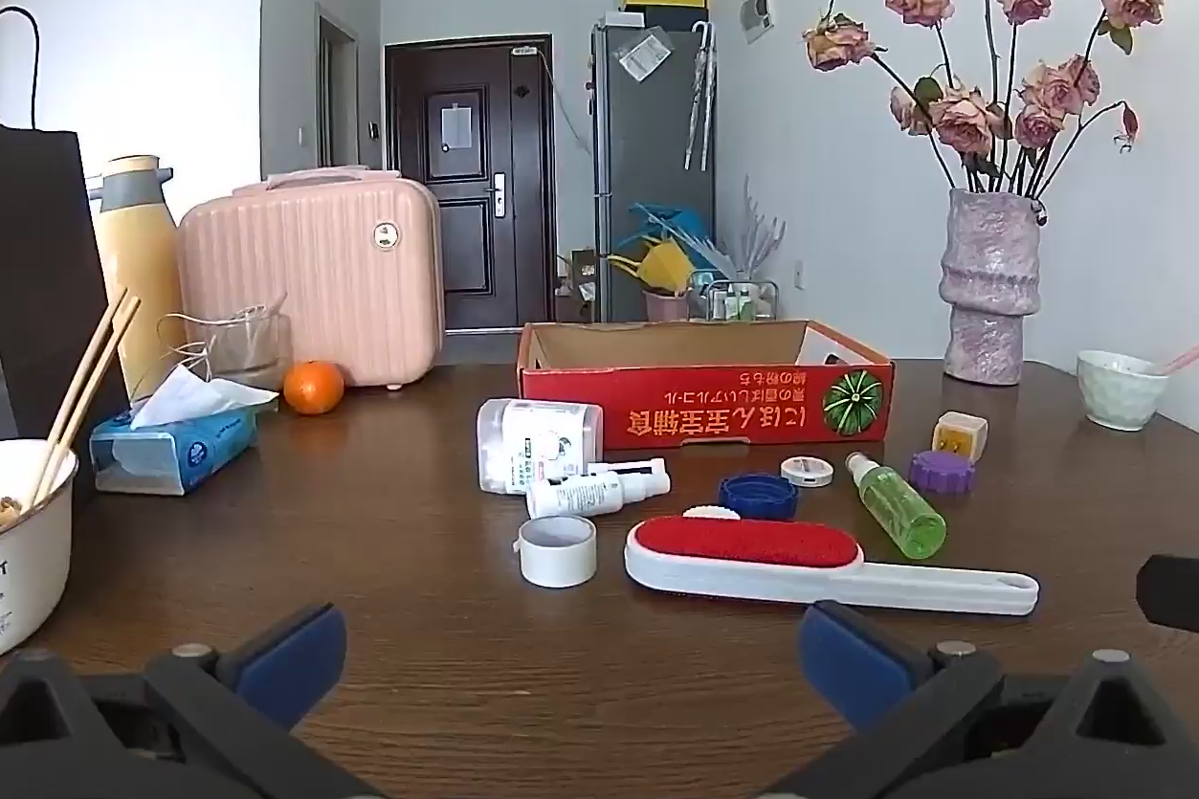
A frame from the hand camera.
Question: Should a planner that only sees the left half of the picture be able to grasp the pink case at x=311, y=277?
1: no 2: yes
Answer: 2

Question: If the blue lid were shoved straight away from the white tape roll, which way would it slide in the camera's view, right or left?
1: left 2: right
Answer: 2

Question: To place a cup beside the green spray bottle at x=896, y=507 on the side away from the white tape roll, should it go left or right of the green spray bottle at x=896, y=507 in the image?
1: left 2: right
Answer: 2

Question: Which vertical edge of the picture, left or right, is nearest to the yellow-white plug?
1: right 2: left
Answer: 1

Question: After a 180-degree roll of the camera about its lens axis, is the white spray bottle at x=592, y=491 pictured to the left or right of the tissue pack?
1: right 2: left
Answer: 2

Question: If this photo were printed as a transparency, would the yellow-white plug appear on the right or left when viewed face-up?
1: left 2: right
Answer: 2

